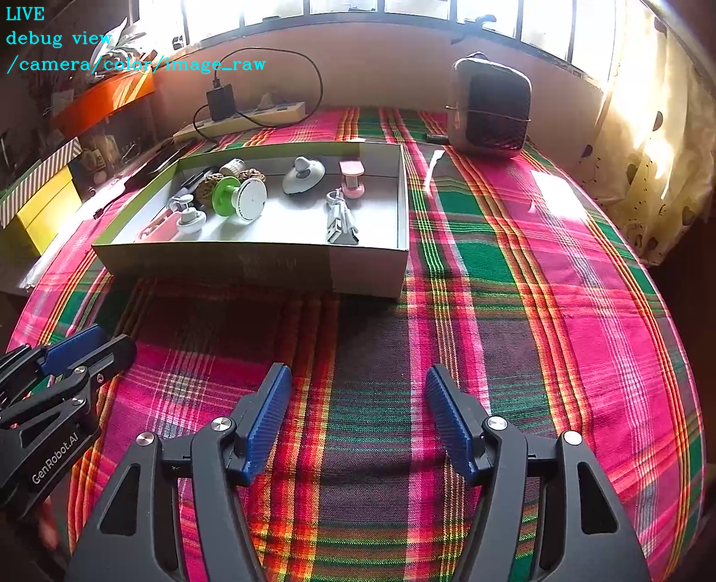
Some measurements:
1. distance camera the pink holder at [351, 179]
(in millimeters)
202 mm
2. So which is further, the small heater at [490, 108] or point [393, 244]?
the small heater at [490, 108]
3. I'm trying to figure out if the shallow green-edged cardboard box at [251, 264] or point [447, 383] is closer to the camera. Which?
point [447, 383]
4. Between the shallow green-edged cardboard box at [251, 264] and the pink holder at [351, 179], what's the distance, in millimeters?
111 mm
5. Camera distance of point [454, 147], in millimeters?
301 mm
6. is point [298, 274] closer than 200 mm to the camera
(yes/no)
yes
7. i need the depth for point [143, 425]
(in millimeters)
102 mm
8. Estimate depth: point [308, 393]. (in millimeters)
120 mm
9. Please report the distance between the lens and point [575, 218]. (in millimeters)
222 mm
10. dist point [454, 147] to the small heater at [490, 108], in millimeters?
76 mm
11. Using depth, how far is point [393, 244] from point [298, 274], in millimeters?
69 mm
